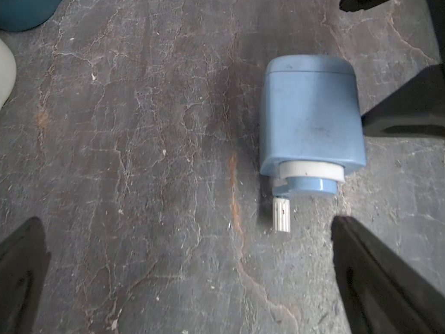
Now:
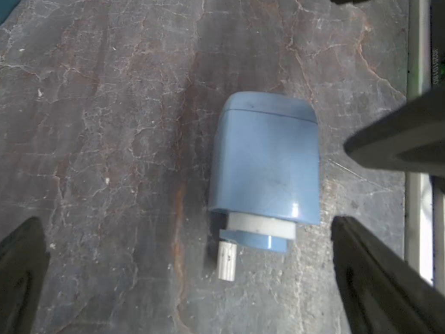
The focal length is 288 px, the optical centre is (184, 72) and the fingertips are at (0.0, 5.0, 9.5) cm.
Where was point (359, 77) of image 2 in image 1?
[392, 47]
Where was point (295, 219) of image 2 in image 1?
[343, 162]
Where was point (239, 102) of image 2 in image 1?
[278, 65]
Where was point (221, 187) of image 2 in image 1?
[270, 140]
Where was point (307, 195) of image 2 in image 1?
[351, 140]
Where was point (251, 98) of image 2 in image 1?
[290, 60]
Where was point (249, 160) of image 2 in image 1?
[293, 113]
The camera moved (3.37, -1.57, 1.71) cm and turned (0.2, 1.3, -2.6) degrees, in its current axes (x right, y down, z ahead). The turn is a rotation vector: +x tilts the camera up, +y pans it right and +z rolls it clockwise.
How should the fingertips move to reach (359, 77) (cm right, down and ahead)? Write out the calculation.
Match in image 1: (392, 47)
Lens distortion: small
With the camera's turn undone = (392, 47) rotated by (-0.2, -1.3, 2.6) degrees = (383, 58)
Shift in x = 383 - 359 = 24 px
Pixels from centre = 383 - 184 = 199 px
Depth = (focal length × move right - pixels from centre × move ahead) / shift = (288 × 3.37 - 199 × 1.71) / 24 = (970.56 - 340.29) / 24 = 630.27 / 24 = 26.3 cm
Right of the camera = (x - centre x) × depth / focal length = (359 - 184) × 26.3 / 288 = 16.0 cm
Down from the camera = (y - centre y) × depth / focal length = (77 - 72) × 26.3 / 288 = 0.5 cm
Offset = (right, down, depth) - fingertips = (16.0, 0.5, 26.3) - (0.0, 5.0, 9.5) = (16.0, -4.5, 16.8) cm
Between the fingers? no
